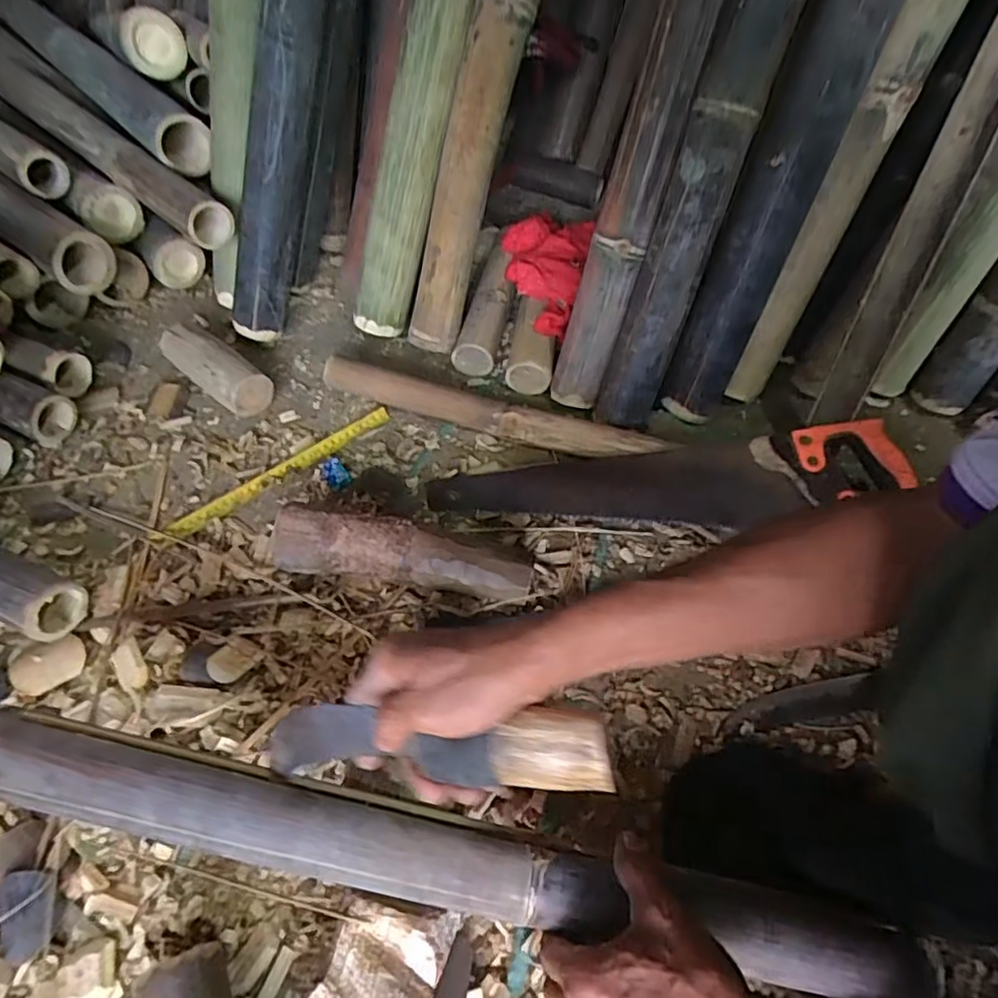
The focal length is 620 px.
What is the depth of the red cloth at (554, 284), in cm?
84.8
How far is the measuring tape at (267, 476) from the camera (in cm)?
71.7
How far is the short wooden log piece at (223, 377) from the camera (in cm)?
77.7
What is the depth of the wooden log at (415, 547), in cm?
60.8
